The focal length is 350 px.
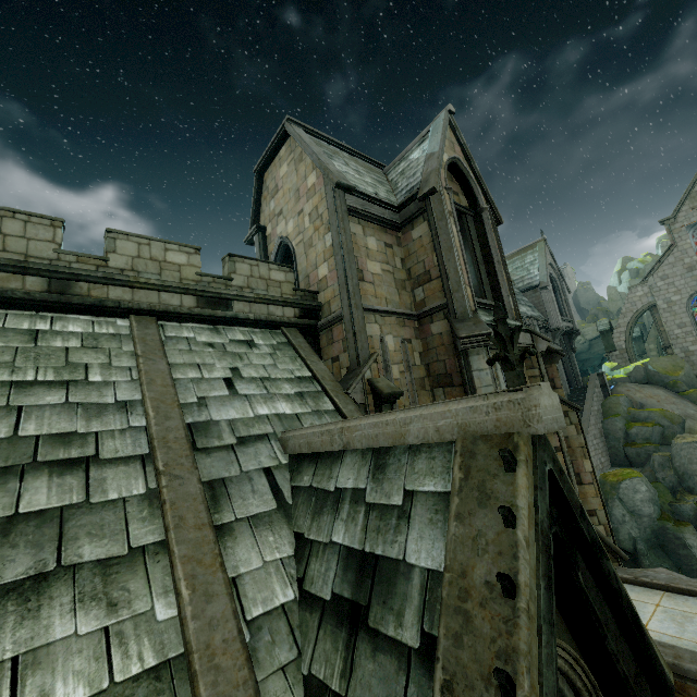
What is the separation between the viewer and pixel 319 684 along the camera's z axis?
3807mm

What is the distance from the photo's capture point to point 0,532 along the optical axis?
4.09m

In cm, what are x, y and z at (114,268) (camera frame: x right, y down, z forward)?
(-570, -195, 851)

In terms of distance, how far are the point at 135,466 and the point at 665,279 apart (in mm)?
43128

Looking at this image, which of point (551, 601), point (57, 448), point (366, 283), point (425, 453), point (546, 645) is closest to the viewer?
point (546, 645)

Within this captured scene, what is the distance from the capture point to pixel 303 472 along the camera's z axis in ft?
19.9

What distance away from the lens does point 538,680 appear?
2.45m

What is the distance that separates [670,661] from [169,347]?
12.2 meters

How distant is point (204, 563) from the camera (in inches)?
177

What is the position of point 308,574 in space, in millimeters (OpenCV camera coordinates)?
(-543, 3085, 4758)

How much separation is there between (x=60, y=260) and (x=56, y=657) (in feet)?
25.0

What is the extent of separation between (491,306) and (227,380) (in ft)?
31.1

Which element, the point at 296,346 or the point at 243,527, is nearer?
the point at 243,527

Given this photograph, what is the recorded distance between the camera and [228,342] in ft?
30.8

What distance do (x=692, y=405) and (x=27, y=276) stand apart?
38750mm

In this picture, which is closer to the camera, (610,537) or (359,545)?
(359,545)

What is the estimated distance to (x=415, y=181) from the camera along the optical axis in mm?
12859

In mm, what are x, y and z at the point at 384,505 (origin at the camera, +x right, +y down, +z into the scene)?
(446, 1924, 4262)

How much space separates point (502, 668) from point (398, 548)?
4.70 ft

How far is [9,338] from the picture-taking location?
6.61 metres

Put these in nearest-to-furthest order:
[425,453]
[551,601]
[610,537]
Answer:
1. [551,601]
2. [425,453]
3. [610,537]

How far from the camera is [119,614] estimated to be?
386 centimetres

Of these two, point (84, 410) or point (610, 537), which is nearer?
point (84, 410)
